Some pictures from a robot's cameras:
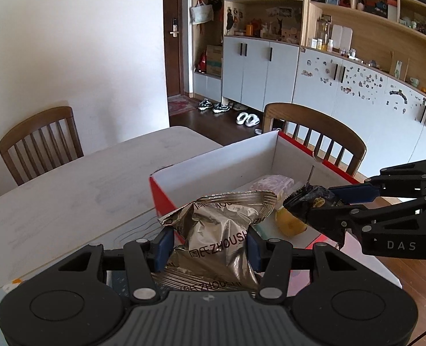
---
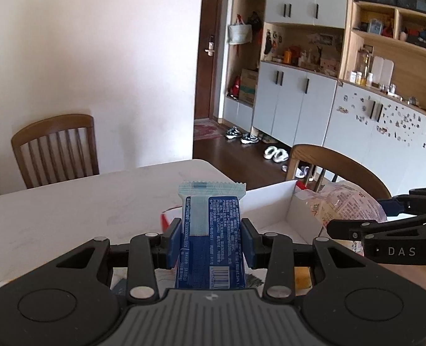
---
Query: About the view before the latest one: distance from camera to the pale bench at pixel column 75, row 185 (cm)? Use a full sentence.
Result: From the lens, the pale bench at pixel column 75, row 185 is about 43.4cm away.
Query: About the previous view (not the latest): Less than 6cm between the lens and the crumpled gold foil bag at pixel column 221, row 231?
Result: no
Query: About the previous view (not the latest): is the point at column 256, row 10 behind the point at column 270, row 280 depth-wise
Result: yes
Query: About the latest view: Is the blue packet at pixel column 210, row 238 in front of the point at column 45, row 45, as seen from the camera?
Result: yes
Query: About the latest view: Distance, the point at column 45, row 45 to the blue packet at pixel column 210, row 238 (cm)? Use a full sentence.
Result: The real-world distance between the point at column 45, row 45 and the blue packet at pixel column 210, row 238 is approximately 118.2cm.
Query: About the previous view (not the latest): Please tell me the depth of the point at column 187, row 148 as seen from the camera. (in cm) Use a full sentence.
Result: The photo places the point at column 187, row 148 at a depth of 56.2cm.
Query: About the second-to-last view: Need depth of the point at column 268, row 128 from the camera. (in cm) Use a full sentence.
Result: Looking through the camera, the point at column 268, row 128 is about 87.3cm away.
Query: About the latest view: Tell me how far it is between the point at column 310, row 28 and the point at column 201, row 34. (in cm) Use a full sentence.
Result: The point at column 201, row 34 lies at a distance from the point at column 310, row 28 of about 141.8cm.
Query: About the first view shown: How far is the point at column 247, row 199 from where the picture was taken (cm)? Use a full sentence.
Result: The camera depth at the point at column 247, row 199 is 15.9cm.
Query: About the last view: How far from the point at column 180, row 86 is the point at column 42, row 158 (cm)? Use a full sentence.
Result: In the real scene, the point at column 42, row 158 and the point at column 180, row 86 are separated by 85.6cm, point to point.
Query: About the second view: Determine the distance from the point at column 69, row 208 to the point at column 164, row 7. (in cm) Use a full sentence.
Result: The Euclidean distance from the point at column 69, row 208 to the point at column 164, row 7 measures 105.8cm.
